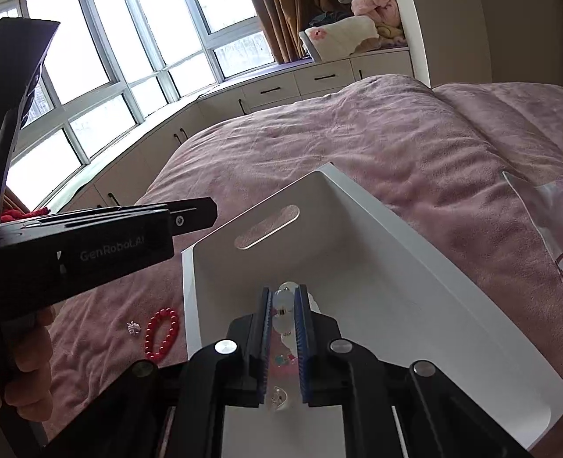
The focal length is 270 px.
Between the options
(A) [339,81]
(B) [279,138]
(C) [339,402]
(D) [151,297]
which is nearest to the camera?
(C) [339,402]

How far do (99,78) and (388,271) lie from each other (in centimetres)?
233.0

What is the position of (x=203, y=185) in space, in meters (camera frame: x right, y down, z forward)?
(-0.169, -0.093, 0.562)

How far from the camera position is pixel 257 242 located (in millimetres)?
299

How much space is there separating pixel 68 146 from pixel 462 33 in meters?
2.376

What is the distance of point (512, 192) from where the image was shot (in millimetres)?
217

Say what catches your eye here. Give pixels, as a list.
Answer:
- red bead bracelet (162, 340)
- white bead bracelet (285, 300)

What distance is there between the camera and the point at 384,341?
215mm

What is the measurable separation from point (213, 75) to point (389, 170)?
2261 mm

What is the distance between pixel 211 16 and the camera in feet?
5.643

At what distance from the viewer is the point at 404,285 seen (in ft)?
0.659

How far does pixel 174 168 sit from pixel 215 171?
0.198m

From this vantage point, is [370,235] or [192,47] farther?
[192,47]

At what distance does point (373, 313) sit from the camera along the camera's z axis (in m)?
0.240

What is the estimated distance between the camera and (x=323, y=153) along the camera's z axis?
0.491m

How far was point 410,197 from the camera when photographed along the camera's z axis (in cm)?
30.8

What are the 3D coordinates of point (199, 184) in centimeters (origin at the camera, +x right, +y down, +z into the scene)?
(-18.1, -9.7, 57.1)

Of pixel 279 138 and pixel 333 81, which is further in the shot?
pixel 333 81
